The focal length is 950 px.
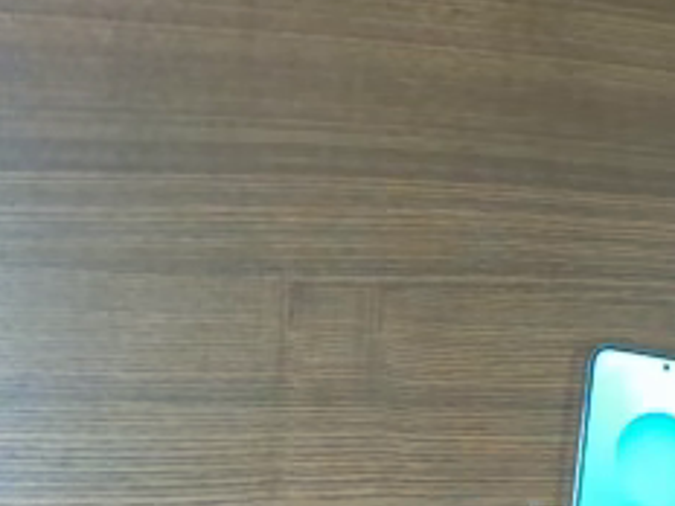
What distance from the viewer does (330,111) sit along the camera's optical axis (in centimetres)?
43.0

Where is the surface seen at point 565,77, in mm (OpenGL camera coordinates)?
(107, 84, -441)

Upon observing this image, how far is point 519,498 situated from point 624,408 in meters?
0.06

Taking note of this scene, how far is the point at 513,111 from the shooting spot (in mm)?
435

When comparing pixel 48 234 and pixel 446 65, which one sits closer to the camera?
pixel 48 234

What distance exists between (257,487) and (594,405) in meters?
0.14

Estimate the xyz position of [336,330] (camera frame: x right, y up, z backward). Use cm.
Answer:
(0.1, -3.2, -40.2)

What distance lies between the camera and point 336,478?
15.12 inches

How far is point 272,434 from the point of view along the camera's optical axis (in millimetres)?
388

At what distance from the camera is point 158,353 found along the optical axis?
396mm

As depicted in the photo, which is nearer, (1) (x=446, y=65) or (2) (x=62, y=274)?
(2) (x=62, y=274)

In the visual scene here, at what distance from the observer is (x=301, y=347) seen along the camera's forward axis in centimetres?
39.9

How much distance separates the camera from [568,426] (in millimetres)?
394

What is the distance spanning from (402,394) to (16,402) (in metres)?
0.14

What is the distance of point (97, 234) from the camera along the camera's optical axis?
409 millimetres

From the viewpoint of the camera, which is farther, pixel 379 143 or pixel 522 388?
pixel 379 143

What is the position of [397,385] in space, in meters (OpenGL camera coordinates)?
(0.025, -0.055, -0.396)

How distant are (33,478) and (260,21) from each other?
20.9cm

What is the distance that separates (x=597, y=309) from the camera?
0.41 m

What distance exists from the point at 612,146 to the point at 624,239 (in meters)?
0.05

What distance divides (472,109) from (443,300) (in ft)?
0.30
